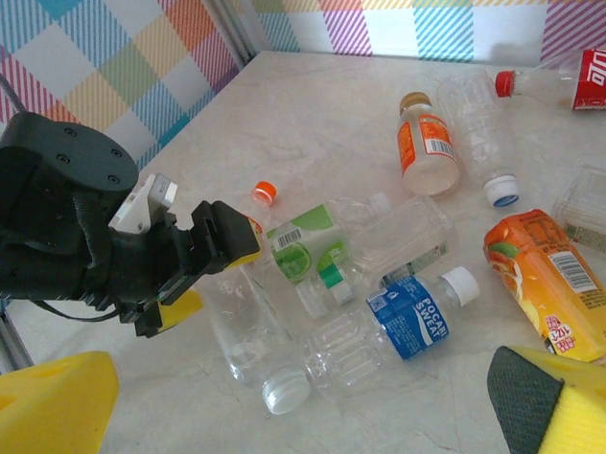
* **camera-to-white cap at 287,390 distance:** 33.4 cm
* **depth reading for the loose orange cap at 267,193:** 50.7 cm
* **which farther the blue-labelled bottle at 407,318 or the amber bottle at 428,146:** The amber bottle
* **range to the blue cap at 477,139:** 39.4 cm
* **the spot at pixel 190,367 observed depth:** 42.3 cm
* **distance camera to the orange juice bottle at 540,283:** 28.8 cm
* **the spot at pixel 348,368 depth estimate:** 33.0 cm
